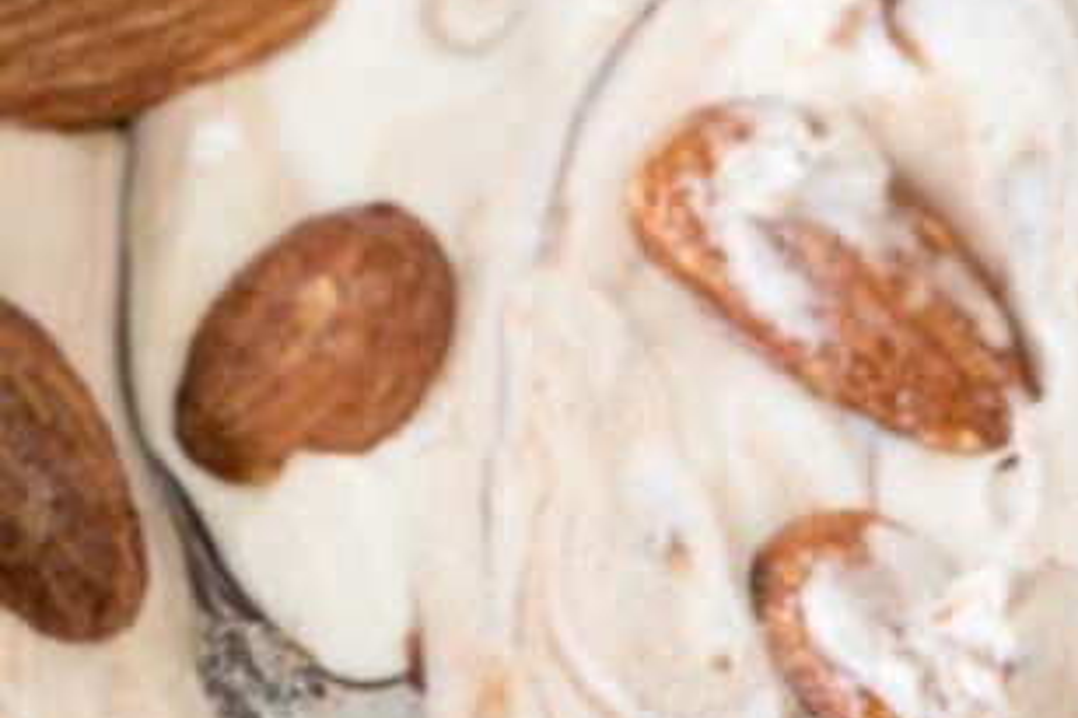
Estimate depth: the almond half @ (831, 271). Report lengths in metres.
approx. 0.374 m
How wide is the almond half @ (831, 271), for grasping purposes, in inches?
approx. 0.5 in
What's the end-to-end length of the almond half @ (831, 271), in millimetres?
approx. 24 mm
